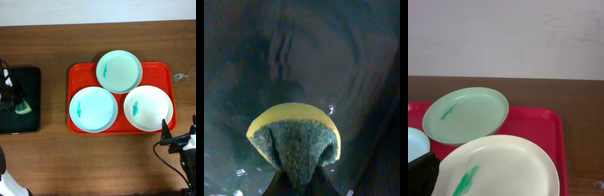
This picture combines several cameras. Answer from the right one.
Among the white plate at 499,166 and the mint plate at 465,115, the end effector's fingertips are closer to the white plate.
